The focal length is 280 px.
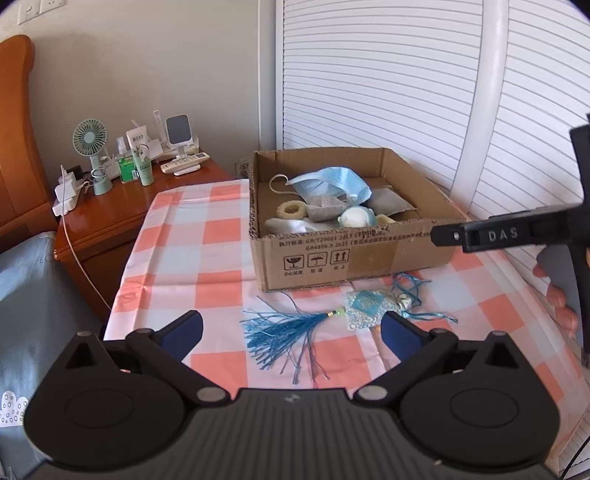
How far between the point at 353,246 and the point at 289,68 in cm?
83.7

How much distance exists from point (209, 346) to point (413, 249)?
0.247m

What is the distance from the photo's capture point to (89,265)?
51.3cm

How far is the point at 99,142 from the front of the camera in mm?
564

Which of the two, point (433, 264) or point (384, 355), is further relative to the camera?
point (433, 264)

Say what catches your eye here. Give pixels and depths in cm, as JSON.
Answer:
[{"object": "bench", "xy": [228, 236], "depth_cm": 38.6}, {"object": "open brown cardboard box", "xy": [350, 254], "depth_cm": 28.5}, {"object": "pale blue patterned fabric sachet", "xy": [366, 308], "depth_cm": 26.4}]

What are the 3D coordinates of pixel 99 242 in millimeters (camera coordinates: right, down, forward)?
(-422, -13, 497)

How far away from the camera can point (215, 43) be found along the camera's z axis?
2.376ft

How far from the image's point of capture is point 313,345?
0.256m

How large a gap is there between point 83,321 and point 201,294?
45.5cm

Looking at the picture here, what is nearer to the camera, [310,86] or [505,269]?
[505,269]

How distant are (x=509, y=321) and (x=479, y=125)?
1.124 feet

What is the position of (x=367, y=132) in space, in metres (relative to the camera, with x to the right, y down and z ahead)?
(0.204, -0.312, 0.671)

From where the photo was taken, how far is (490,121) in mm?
351

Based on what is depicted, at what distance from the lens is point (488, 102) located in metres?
0.336

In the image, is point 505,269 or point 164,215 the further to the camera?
point 164,215

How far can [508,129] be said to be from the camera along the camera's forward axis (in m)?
0.329

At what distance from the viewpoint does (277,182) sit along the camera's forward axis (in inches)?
18.92
